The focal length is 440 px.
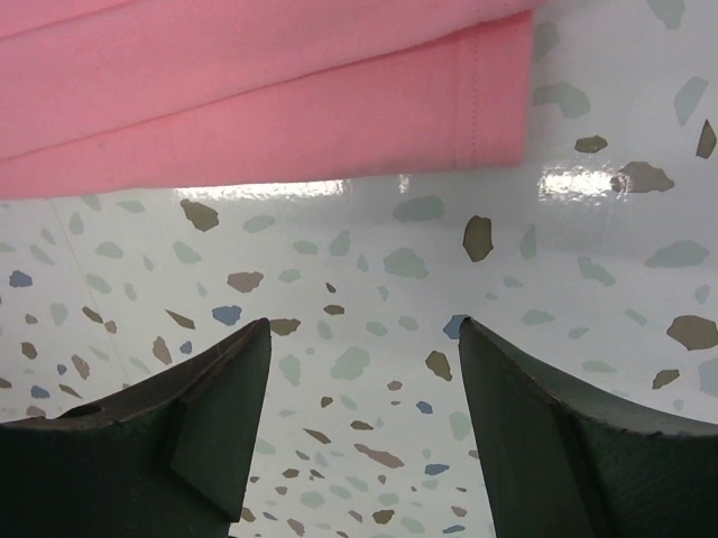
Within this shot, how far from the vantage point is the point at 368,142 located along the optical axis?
0.564 ft

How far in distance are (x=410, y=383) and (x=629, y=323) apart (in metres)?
0.11

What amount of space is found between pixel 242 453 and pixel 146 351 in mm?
181

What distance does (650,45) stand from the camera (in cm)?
13.8

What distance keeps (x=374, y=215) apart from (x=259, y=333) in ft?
0.26

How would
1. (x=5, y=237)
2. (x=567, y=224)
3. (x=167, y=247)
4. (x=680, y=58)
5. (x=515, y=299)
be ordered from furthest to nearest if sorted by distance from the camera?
(x=5, y=237) > (x=167, y=247) > (x=515, y=299) > (x=567, y=224) > (x=680, y=58)

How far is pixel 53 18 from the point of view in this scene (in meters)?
0.18

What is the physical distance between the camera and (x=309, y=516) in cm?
31.4

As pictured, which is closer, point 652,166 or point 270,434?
point 652,166

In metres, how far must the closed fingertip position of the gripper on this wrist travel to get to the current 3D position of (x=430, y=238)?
0.06

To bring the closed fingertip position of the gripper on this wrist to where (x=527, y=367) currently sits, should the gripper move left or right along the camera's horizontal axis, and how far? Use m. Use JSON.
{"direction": "right", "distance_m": 0.038}

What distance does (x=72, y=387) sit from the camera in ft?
0.99

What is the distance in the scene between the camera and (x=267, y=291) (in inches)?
8.73

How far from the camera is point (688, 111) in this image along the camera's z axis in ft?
0.47

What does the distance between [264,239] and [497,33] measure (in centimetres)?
12.7

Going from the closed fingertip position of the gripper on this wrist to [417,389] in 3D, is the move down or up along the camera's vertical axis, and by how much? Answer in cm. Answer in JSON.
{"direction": "down", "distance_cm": 4.2}

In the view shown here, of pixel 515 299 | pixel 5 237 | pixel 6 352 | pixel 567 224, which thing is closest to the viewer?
pixel 567 224

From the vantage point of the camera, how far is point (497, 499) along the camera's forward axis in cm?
10.6

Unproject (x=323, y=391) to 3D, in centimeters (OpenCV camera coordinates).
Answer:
(-2.5, 6.5, 24.8)

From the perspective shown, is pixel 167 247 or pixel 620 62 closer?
pixel 620 62

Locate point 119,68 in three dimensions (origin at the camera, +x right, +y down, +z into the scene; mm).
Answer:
(-103, -86, 181)

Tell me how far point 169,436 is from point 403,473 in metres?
0.22

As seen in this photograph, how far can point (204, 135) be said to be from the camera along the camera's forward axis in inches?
7.33

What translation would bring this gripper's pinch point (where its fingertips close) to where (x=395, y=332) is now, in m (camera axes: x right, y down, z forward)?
(0.015, 0.010, 0.067)

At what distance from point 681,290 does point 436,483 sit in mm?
172

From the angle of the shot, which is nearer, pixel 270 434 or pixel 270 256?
pixel 270 256

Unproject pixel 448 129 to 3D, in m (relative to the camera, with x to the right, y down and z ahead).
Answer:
(0.029, -0.053, 0.158)
